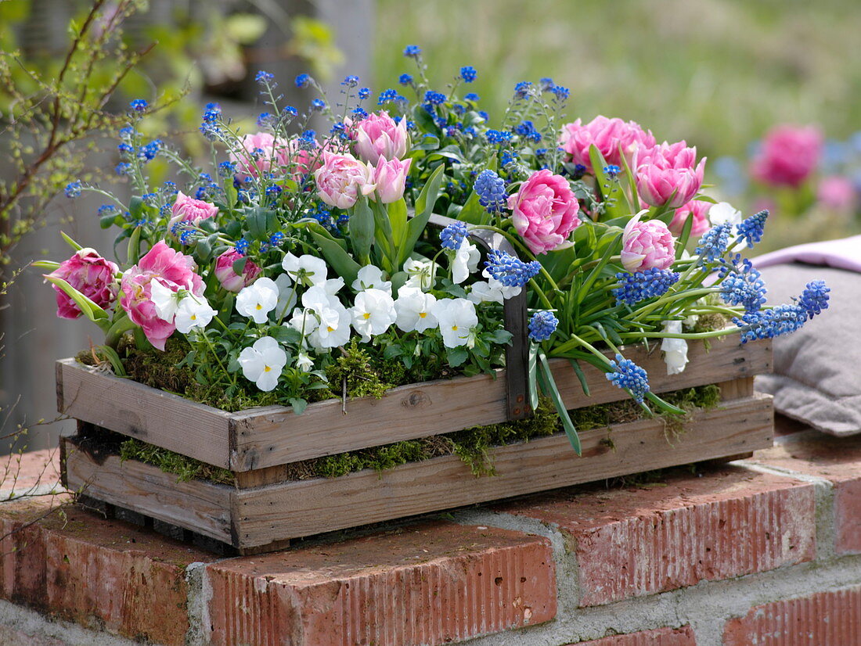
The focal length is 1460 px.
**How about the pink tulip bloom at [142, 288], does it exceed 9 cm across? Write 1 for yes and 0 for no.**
0

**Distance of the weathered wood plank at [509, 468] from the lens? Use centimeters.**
119.0 cm or so.

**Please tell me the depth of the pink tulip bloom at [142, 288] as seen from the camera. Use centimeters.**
110.2 cm or so.

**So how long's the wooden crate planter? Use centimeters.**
Approximately 55.2 cm.

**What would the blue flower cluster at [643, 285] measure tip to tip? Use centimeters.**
Roughly 5.4 cm.

